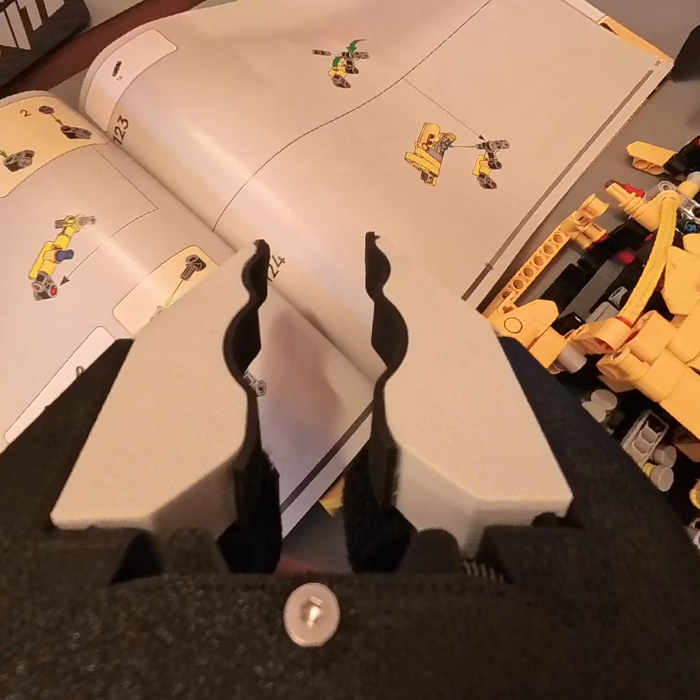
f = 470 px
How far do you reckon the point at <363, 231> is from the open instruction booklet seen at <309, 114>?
Around 65 mm, point to point.
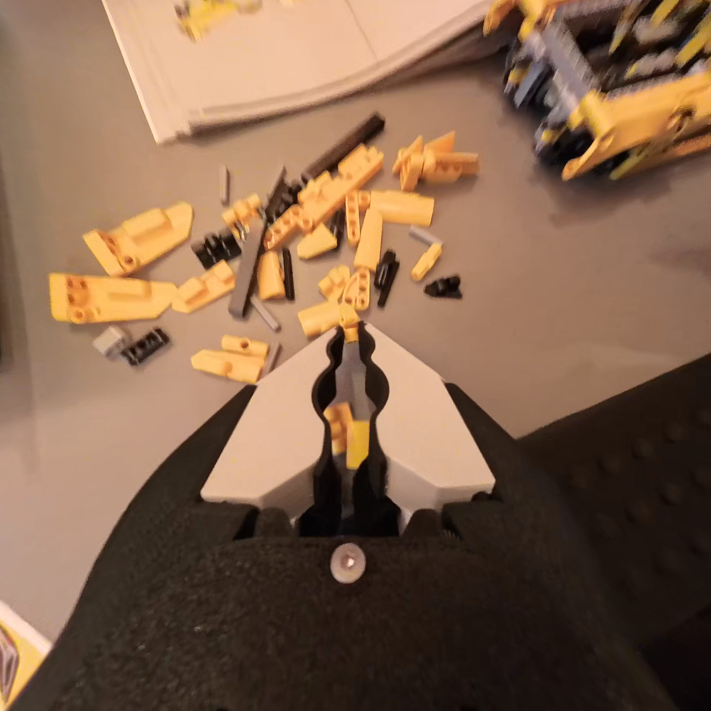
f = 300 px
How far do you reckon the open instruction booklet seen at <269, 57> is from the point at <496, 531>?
Around 284 mm, point to point.
